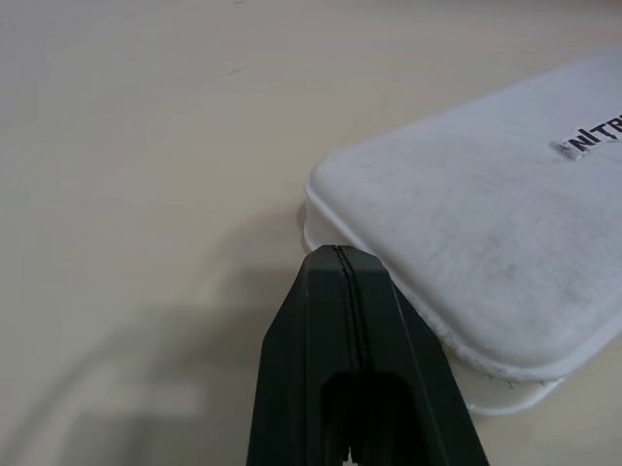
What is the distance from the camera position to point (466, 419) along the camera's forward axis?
55 millimetres

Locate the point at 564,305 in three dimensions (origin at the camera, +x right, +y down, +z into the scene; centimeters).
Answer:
(5.4, 1.5, 8.0)

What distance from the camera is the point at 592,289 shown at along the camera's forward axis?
8.3 centimetres

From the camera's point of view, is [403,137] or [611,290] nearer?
[611,290]

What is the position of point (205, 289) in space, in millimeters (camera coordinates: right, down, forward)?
(-34, 18, 124)

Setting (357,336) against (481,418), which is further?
(481,418)

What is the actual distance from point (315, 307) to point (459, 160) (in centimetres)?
7.6

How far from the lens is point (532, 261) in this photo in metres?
0.088

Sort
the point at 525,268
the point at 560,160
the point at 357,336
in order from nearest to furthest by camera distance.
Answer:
the point at 357,336 → the point at 525,268 → the point at 560,160

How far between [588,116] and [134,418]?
0.589 feet

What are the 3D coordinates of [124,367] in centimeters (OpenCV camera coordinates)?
(-5.3, 3.8, 10.8)

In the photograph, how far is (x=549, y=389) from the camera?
0.093 metres

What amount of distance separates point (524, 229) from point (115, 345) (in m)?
0.119

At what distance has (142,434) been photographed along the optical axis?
0.096 m

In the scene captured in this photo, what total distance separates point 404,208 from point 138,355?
0.086 m

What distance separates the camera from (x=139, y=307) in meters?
0.121

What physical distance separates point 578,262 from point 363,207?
0.172 feet

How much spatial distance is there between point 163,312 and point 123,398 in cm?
2.7

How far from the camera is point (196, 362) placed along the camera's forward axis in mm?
108

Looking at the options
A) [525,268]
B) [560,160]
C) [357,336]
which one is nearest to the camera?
[357,336]

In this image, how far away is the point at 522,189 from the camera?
108 millimetres

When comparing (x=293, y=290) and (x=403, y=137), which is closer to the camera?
(x=293, y=290)

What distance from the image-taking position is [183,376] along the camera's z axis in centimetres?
10.5
